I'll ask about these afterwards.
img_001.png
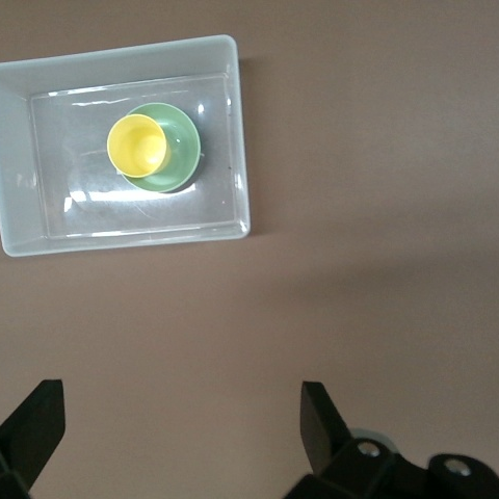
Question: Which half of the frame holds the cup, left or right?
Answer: Left

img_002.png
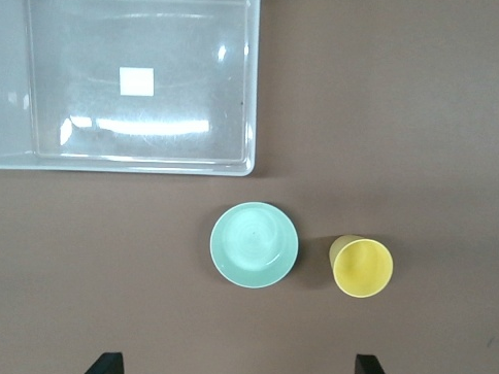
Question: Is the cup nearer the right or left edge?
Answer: Right

